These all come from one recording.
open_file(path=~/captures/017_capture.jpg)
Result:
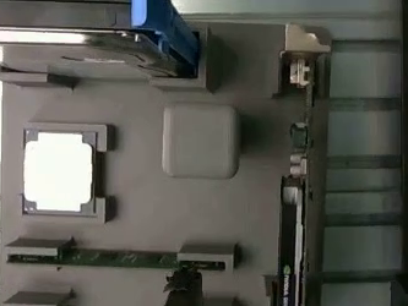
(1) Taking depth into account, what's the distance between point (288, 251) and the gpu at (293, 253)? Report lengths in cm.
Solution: That's roughly 0.3cm.
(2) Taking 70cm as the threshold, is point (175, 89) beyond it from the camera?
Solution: Nope.
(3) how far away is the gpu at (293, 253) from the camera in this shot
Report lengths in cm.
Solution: Its depth is about 24.9cm.
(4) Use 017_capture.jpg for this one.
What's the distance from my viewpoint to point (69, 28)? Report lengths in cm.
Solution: Looks like 18.0cm.
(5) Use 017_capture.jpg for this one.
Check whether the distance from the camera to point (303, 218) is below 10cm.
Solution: Nope.
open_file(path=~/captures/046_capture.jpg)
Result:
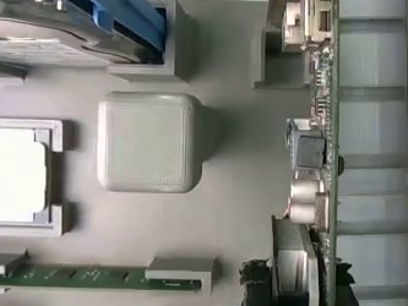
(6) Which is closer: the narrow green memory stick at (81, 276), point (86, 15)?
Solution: Should be point (86, 15).
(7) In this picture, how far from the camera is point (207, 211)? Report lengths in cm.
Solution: The camera is 28.4cm from point (207, 211).
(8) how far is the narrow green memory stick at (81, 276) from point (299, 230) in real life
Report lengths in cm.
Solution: Close to 17.2cm.
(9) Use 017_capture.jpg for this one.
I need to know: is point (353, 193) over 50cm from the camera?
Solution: Nope.
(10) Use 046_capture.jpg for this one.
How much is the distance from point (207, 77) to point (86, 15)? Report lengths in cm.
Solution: Straight line: 13.1cm.
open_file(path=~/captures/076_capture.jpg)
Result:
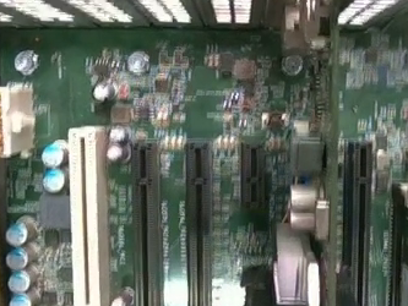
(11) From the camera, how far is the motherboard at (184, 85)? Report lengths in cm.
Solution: 18.6cm or so.
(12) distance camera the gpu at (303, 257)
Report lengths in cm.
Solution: I'd say 13.1cm.
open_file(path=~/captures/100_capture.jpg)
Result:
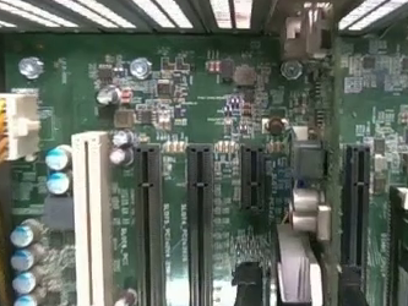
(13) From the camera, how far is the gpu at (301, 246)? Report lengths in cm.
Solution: It's roughly 13.6cm from the lens.
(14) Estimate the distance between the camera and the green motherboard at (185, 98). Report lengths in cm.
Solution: Maybe 19.0cm.
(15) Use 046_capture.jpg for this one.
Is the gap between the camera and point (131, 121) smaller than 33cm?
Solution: Yep.
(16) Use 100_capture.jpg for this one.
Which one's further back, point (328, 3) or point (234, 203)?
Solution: The farther one is point (234, 203).
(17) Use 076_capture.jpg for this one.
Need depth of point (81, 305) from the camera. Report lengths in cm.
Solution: Close to 18.5cm.
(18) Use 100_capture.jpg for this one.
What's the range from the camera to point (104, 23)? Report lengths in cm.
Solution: It's 16.9cm away.
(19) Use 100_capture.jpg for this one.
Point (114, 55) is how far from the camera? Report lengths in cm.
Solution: About 19.1cm.
